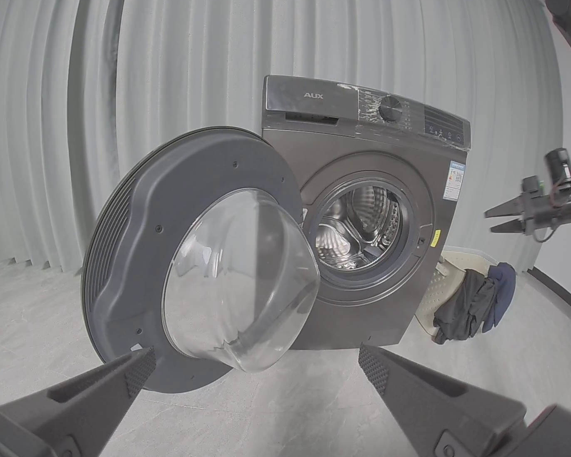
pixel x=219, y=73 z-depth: 79.0 centimetres
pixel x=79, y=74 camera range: 60.4 centimetres
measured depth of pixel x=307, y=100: 45.1 centimetres
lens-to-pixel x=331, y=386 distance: 60.7 centimetres
